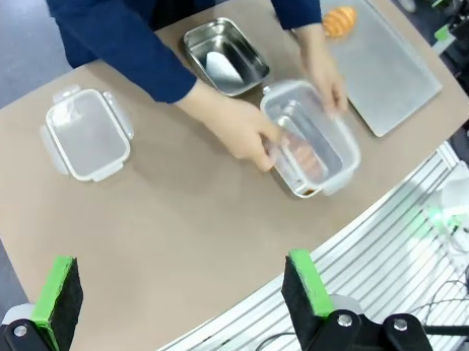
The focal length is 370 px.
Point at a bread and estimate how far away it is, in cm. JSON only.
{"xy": [339, 20], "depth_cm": 81.7}
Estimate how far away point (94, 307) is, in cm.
62.9
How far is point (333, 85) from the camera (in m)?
0.66
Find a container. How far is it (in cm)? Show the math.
Position in the image: (219, 53)
Edge pixels: (198, 26), (251, 88)
Span in pixels = √((251 - 198)² + (88 - 26)²) = 82 px
Real span ≈ 18.2 cm
Depth = focal length × real span / span in pixels = 370 × 18.2 / 82 = 82.1 cm
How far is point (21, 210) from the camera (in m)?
0.68
